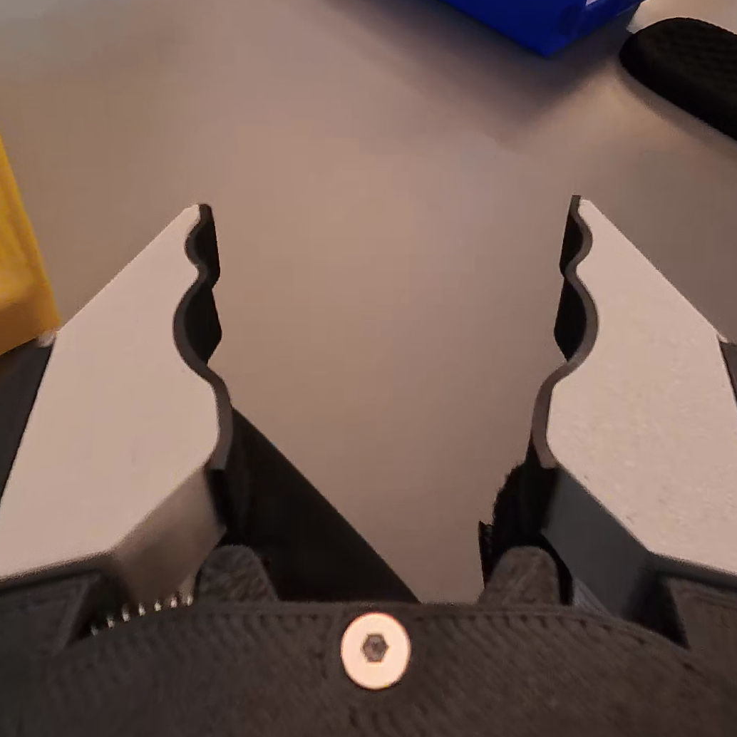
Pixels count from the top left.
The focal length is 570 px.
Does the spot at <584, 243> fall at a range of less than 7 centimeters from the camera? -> No
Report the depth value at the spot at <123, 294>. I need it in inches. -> 4.0 inches
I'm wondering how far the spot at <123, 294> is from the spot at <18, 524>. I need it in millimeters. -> 42 millimeters
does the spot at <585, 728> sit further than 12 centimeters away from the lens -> No
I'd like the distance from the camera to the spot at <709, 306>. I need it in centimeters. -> 29.6 centimeters
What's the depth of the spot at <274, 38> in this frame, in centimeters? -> 37.1 centimeters
